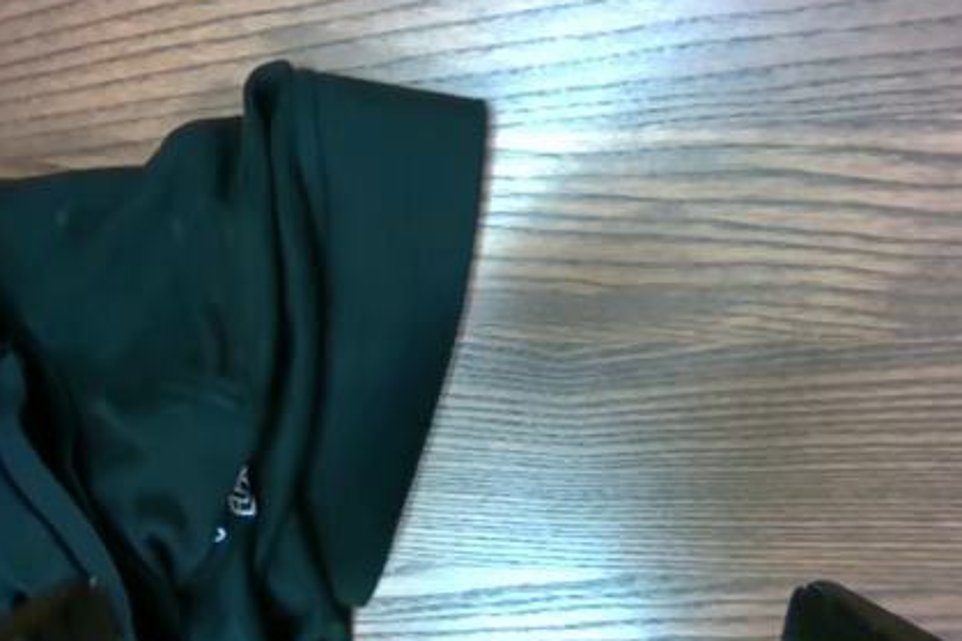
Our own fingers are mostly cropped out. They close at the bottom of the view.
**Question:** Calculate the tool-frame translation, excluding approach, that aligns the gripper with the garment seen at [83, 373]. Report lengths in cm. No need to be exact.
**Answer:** left by 15, then down by 6

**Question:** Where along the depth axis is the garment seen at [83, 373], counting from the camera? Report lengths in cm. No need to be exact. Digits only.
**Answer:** 30

